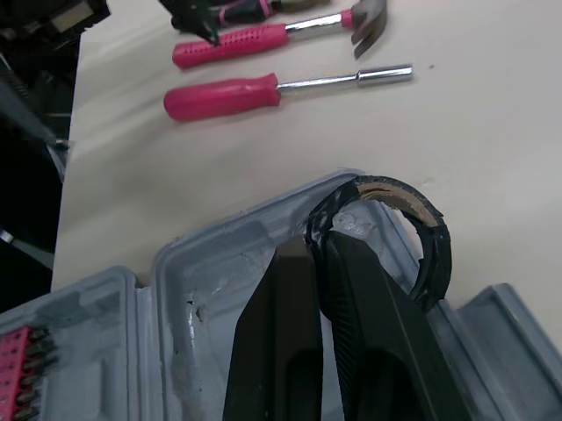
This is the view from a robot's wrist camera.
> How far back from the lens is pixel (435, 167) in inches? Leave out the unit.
7.8
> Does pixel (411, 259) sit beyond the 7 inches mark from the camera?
No.
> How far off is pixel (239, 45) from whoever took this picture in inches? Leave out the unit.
11.0
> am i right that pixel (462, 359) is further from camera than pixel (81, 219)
No.
